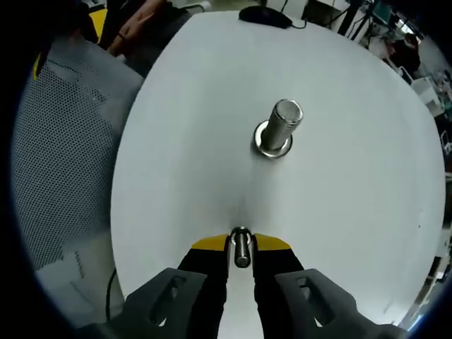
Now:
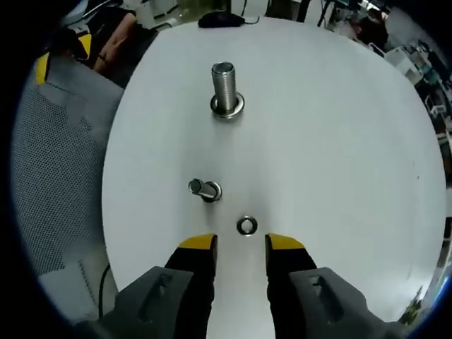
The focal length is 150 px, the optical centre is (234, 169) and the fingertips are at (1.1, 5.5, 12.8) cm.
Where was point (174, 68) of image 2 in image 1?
[206, 63]
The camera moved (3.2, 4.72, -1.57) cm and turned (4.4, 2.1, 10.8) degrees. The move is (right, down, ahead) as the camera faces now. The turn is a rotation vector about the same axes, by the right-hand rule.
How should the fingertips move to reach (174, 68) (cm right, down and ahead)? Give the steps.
Match in image 1: (206, 63)
Lens distortion: too large to triangulate
Depth ≈ 19.1 cm
Right of the camera ≈ -9.9 cm
Down from the camera ≈ -16.8 cm
Offset = (right, down, depth) - fingertips = (-9.9, -16.8, 19.1) - (1.1, 5.5, 12.8) = (-11.0, -22.3, 6.3) cm
Between the fingers? no
